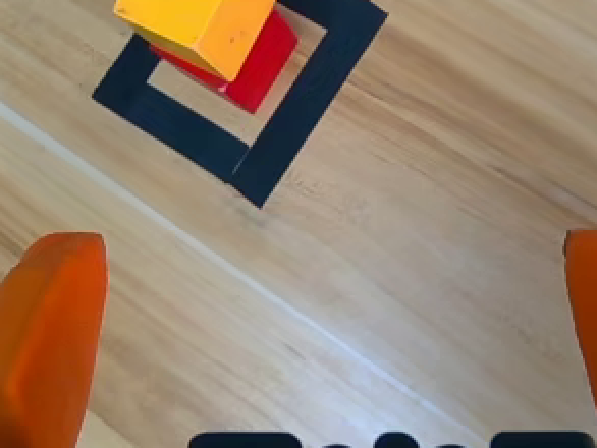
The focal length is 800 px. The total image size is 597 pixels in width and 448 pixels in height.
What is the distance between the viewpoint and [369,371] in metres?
0.333

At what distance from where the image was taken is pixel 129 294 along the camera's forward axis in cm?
36.3

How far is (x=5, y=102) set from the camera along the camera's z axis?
39.1 cm

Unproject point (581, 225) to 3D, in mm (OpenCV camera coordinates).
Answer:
(114, 0, 319)

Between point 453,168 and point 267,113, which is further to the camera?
point 267,113

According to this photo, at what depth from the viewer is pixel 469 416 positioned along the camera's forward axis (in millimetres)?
321

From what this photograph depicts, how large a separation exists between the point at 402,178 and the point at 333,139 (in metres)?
0.035

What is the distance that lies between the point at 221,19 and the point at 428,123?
4.06 inches

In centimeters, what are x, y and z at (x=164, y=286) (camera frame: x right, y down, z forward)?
(-6.0, 2.8, 36.0)

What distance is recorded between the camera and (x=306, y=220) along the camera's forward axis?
0.347 meters

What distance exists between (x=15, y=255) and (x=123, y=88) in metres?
0.095

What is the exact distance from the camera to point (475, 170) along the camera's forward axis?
0.332m

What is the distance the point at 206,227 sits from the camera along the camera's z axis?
35.8cm

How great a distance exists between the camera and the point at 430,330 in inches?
12.94

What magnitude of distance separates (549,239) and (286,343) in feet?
0.385

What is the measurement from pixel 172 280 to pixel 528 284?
6.06 inches

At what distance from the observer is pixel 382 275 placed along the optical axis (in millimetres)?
336

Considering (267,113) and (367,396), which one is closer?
(367,396)

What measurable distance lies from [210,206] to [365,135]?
76 mm

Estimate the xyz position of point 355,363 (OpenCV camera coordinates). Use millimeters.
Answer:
(24, 58, 335)
